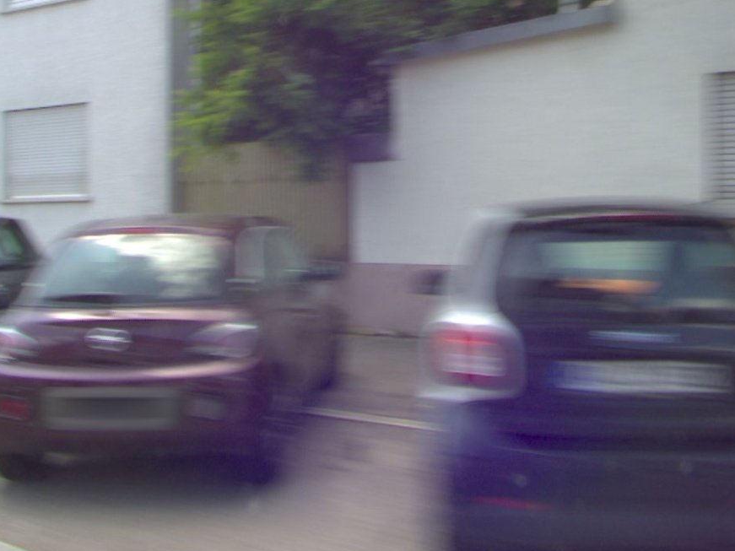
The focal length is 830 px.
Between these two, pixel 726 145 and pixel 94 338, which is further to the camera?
pixel 726 145

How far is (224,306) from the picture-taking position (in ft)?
14.8

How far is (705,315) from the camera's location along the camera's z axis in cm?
304

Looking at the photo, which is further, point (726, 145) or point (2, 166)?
point (2, 166)

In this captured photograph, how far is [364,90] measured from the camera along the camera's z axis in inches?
416

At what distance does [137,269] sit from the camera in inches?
207

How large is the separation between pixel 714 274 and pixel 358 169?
693cm

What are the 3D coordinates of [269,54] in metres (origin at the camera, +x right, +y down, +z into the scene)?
(-1.07, -2.33, 8.95)

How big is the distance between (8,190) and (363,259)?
6.71 meters

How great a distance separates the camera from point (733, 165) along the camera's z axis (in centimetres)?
780

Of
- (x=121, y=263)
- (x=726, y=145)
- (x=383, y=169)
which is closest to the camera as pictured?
(x=121, y=263)

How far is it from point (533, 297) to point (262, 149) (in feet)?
25.9

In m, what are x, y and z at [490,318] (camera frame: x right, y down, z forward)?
(0.49, 0.16, 3.32)

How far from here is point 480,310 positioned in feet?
11.1

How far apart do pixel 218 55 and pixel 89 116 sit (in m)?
3.31

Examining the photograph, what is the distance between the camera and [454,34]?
9078mm

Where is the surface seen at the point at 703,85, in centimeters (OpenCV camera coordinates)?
(324, -176, 785)

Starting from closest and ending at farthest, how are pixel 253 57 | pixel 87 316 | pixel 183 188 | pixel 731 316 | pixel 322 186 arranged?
pixel 731 316 < pixel 87 316 < pixel 253 57 < pixel 322 186 < pixel 183 188

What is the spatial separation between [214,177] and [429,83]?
355 cm

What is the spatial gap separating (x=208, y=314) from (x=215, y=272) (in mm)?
288

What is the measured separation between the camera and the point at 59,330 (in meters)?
4.46

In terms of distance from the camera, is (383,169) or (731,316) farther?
(383,169)

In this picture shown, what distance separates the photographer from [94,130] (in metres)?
12.2
